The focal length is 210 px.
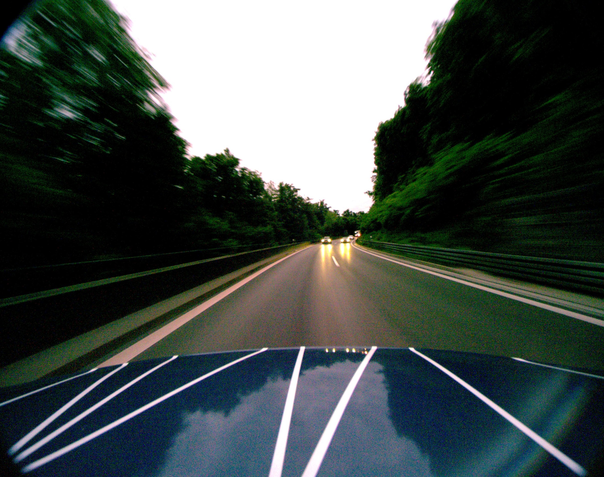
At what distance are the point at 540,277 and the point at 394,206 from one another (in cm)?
1841

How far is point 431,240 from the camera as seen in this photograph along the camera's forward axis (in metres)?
14.8

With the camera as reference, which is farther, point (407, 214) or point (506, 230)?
point (407, 214)

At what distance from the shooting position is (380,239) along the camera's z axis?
2843 cm

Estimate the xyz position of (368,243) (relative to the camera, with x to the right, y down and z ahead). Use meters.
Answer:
(9.18, 0.36, 29.88)

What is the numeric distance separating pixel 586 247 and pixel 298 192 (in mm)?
68556

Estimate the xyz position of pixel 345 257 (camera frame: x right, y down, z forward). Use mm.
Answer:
(3557, 1334, 17620)

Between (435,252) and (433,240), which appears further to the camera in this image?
(433,240)

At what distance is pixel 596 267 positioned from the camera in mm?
4671

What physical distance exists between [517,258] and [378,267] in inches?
222

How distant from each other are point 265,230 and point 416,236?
20.5 m

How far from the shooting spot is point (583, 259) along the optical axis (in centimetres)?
490

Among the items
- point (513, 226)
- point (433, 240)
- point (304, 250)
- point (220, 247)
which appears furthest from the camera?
point (304, 250)

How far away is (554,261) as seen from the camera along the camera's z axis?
5.52m

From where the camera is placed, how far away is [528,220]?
246 inches

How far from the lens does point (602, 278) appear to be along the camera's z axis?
4.57 m

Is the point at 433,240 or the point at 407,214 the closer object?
the point at 433,240

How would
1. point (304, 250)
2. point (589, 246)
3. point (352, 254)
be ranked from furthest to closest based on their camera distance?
1. point (304, 250)
2. point (352, 254)
3. point (589, 246)

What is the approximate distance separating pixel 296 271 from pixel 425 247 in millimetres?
9721

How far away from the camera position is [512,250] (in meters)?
6.78

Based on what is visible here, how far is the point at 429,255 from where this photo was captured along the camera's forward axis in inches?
447

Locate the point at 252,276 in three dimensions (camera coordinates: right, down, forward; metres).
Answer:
(-2.28, 1.60, 9.58)

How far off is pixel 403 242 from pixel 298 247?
15.3 m
